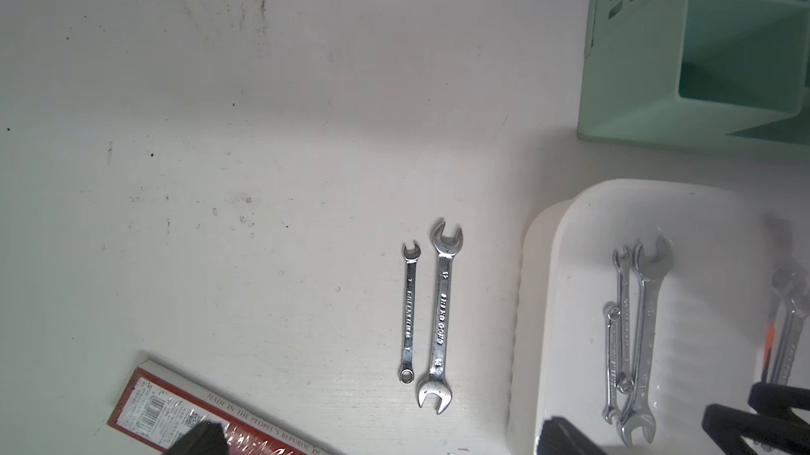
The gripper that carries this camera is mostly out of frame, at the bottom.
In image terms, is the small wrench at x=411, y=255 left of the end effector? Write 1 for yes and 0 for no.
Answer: 0
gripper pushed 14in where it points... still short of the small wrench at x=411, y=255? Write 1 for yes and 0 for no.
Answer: 0
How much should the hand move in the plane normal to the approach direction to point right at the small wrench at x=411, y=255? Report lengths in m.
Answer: It's 0.021m to the right and 0.044m down in the gripper's frame.
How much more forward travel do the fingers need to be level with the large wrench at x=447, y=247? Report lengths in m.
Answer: I'd say 0.185m.
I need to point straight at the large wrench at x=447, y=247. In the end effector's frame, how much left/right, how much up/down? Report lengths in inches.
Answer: Go 2.0in to the right and 1.5in down.
